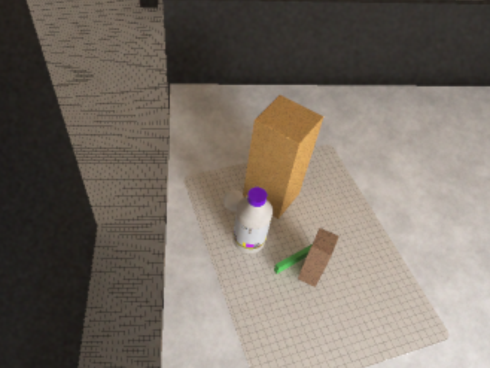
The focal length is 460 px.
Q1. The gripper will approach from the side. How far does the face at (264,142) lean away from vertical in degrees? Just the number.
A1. 0

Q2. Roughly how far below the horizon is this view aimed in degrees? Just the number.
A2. 52

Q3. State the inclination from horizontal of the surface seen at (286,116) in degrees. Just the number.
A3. 0

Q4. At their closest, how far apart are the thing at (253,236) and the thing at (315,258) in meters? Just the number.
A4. 0.077

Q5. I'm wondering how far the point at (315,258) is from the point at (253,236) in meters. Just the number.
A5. 0.109

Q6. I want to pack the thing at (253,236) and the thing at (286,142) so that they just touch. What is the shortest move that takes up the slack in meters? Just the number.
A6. 0.040

